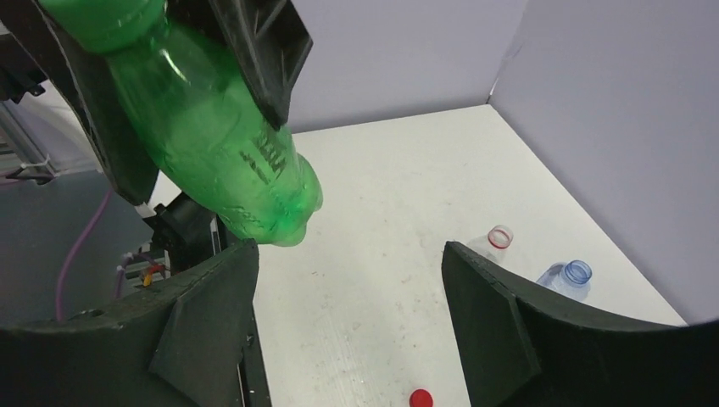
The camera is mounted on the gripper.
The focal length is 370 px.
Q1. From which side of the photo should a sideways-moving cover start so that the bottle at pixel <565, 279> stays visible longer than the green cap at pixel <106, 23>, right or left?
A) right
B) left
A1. B

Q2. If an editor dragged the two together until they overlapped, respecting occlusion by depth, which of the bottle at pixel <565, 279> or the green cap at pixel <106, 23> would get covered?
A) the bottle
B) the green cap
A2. A

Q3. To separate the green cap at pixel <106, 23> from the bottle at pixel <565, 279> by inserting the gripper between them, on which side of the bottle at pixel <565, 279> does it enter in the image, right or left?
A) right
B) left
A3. B

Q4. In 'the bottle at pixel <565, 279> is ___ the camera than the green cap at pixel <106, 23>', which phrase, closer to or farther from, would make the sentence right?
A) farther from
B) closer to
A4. A

